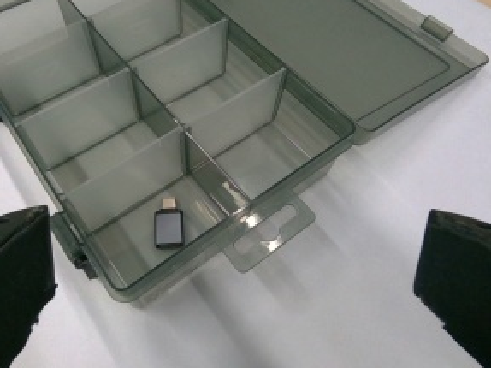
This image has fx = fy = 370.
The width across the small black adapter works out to 1.4 centimeters.
